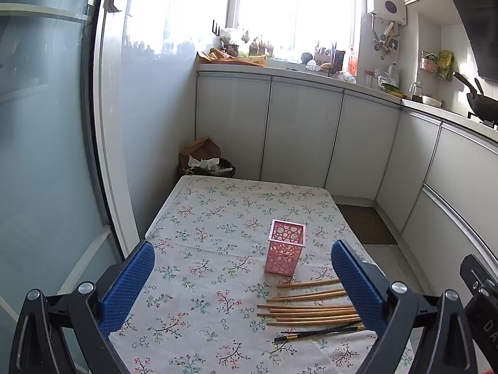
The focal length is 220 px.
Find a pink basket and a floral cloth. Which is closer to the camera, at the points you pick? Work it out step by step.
Pink basket: pixel (286, 243), depth ≈ 41.3 cm
Floral cloth: pixel (194, 342), depth ≈ 29.1 cm
Compare the depths: 29.1 < 41.3
Answer: floral cloth
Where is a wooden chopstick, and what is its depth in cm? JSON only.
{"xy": [325, 281], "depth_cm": 43.7}
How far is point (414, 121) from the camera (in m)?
0.879
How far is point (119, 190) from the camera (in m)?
0.362
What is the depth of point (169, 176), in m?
0.912
